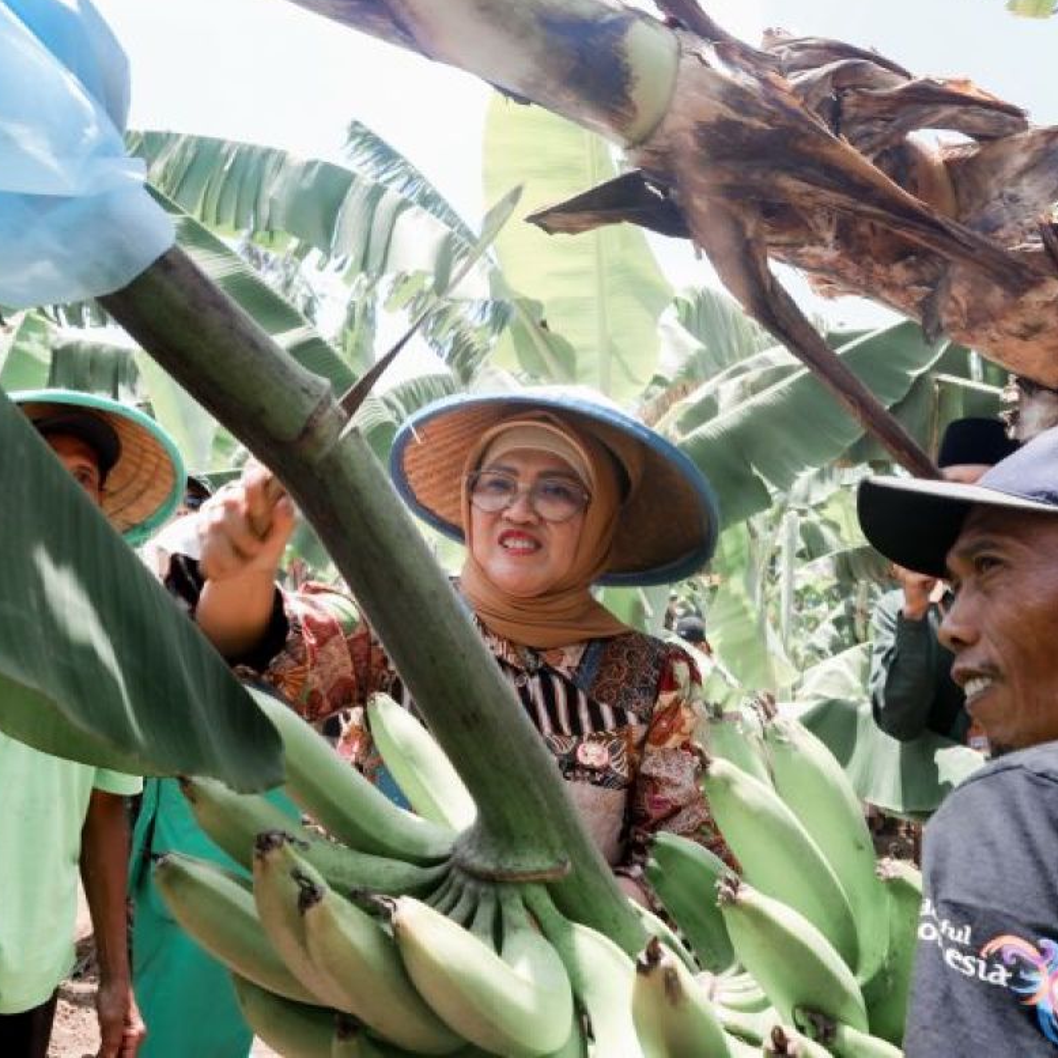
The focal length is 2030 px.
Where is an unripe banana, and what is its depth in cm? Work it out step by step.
Pixel: (320, 853)
Opposite edges: (180, 788), (427, 885)
Size in the image = √((427 − 180)² + (885 − 788)²) = 265 px
Actual size ≈ 21.6 cm
Distance = focal length × actual size ÷ size in the image = 2030 × 21.6 ÷ 265 = 165.5 cm
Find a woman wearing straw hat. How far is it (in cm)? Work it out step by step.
Pixel: (520, 594)
Opposite edges: (226, 492), (695, 668)
Size in the image = √((695 − 226)² + (668 − 492)²) = 501 px
Actual size ≈ 55.1 cm
Distance = focal length × actual size ÷ size in the image = 2030 × 55.1 ÷ 501 = 223.3 cm
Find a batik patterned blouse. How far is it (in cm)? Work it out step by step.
Pixel: (558, 690)
Opposite edges: (172, 586), (695, 769)
Size in the image = √((695 − 172)² + (769 − 586)²) = 554 px
Actual size ≈ 58.4 cm
Distance = focal length × actual size ÷ size in the image = 2030 × 58.4 ÷ 554 = 214.0 cm
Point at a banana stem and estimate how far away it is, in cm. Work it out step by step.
Pixel: (381, 581)
Opposite edges: (161, 257), (630, 948)
Size in the image = √((630 − 161)² + (948 − 257)²) = 835 px
Actual size ≈ 61.0 cm
Distance = focal length × actual size ÷ size in the image = 2030 × 61.0 ÷ 835 = 148.3 cm
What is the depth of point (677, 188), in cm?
193.9
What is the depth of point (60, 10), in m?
1.477
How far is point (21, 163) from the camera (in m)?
1.412
